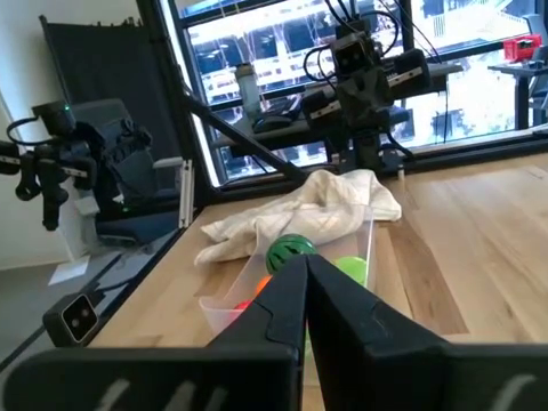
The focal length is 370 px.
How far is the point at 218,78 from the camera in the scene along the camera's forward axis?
353.1 cm

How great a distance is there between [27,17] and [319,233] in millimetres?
3343

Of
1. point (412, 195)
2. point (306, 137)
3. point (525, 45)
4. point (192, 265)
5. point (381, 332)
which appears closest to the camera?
point (381, 332)

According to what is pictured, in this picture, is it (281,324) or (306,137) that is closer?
(281,324)

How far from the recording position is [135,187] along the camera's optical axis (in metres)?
0.900

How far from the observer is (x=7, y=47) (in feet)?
8.507

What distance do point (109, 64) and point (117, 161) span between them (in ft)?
8.550

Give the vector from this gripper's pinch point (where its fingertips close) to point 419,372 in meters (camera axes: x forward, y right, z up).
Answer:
(-0.069, 0.006, 0.001)

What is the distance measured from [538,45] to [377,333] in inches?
114.17

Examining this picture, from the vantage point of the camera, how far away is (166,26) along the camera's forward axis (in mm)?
661

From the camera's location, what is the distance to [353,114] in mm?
563

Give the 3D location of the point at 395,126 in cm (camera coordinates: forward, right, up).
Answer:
(75.5, 24.7, 16.1)

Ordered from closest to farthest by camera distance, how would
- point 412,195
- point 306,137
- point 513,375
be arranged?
point 513,375
point 412,195
point 306,137

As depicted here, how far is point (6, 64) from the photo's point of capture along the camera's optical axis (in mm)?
2565

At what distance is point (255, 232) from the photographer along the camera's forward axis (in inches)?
19.12

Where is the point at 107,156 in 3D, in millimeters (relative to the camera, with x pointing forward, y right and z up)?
(846, -381, 111)

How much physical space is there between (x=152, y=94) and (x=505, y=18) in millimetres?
3115

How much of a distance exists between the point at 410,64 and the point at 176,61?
1.356 ft

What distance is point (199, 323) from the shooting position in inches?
16.31

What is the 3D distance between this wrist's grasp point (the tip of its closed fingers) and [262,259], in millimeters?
377

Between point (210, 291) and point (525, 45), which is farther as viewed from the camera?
point (525, 45)

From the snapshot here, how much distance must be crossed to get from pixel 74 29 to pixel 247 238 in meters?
3.245

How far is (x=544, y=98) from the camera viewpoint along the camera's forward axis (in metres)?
2.846

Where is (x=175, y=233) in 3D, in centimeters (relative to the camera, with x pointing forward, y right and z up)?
(69.5, -18.5, -5.3)

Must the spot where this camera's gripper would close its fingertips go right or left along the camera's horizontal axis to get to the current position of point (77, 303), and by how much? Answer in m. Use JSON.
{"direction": "left", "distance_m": 0.234}

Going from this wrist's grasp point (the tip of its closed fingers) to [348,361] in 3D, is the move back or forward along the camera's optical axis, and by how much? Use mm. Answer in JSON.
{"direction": "back", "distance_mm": 45}

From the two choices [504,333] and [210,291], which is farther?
[210,291]
